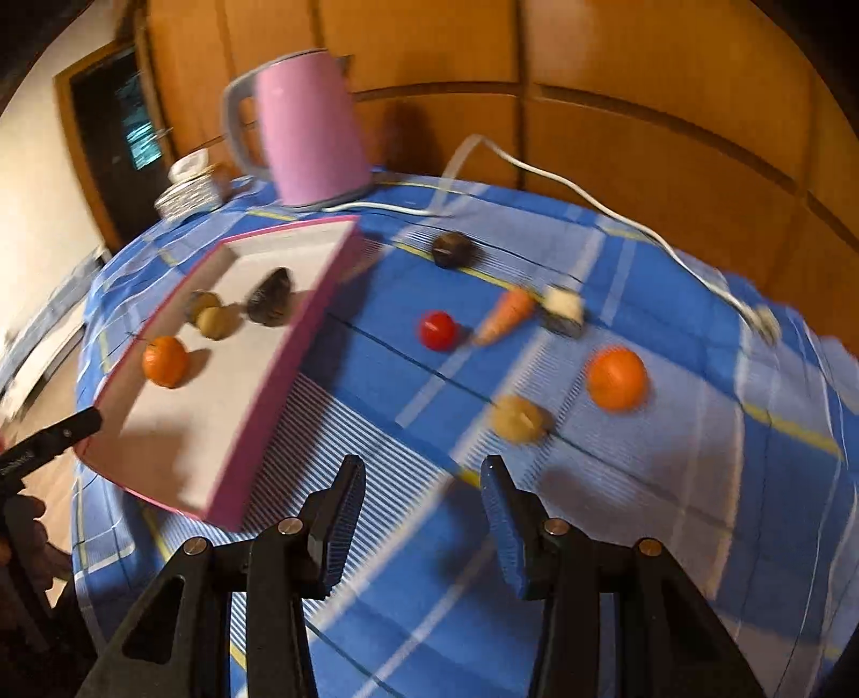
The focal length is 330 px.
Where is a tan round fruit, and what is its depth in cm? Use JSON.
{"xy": [213, 321], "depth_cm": 23.0}
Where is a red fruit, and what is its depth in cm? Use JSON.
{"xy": [436, 331], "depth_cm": 20.9}
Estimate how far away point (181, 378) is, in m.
0.215
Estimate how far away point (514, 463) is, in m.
0.167
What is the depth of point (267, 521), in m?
0.148
